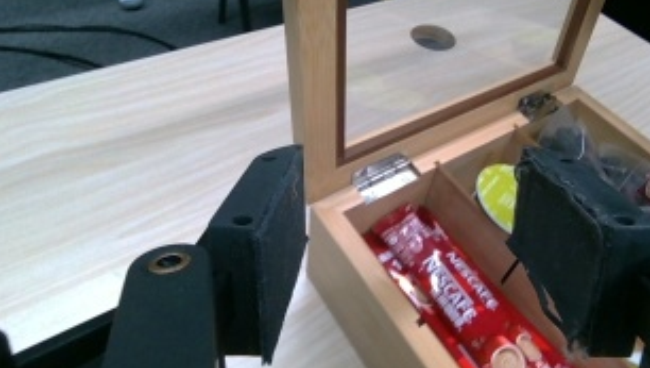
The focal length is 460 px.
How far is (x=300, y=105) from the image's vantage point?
20.4cm

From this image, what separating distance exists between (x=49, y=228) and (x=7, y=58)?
1.310 meters

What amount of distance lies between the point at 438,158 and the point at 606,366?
0.441 feet

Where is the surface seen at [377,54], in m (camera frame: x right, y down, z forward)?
(0.027, -0.067, 0.235)

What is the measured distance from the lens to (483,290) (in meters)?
0.242

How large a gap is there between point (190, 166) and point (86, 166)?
2.78 inches

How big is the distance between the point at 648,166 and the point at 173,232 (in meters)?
0.311

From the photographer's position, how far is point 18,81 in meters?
1.295

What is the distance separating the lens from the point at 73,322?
10.87 inches

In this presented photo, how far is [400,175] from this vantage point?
0.260 meters

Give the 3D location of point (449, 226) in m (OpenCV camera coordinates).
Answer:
(0.076, 0.026, 0.276)

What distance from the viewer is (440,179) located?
0.265 metres

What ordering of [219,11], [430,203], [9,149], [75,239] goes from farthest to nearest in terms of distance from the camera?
[219,11]
[9,149]
[75,239]
[430,203]

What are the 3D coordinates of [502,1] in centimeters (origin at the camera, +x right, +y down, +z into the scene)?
(10.9, -11.3, 26.9)

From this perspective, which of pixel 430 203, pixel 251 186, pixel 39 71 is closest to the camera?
pixel 251 186

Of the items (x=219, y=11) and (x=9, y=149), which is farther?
(x=219, y=11)

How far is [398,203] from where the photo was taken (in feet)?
0.877

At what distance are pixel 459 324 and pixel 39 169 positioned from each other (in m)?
0.301

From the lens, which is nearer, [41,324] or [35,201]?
[41,324]

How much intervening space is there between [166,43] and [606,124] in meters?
1.391

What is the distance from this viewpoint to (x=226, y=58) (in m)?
0.436

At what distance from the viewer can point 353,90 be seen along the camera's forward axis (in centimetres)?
23.4

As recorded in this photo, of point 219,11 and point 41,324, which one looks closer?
point 41,324
